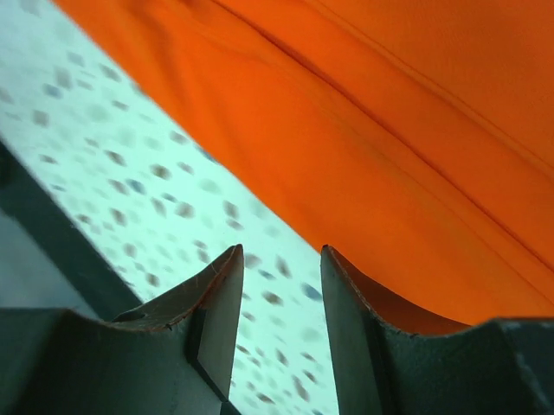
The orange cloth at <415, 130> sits 9.7 centimetres from the gripper's fingertips.
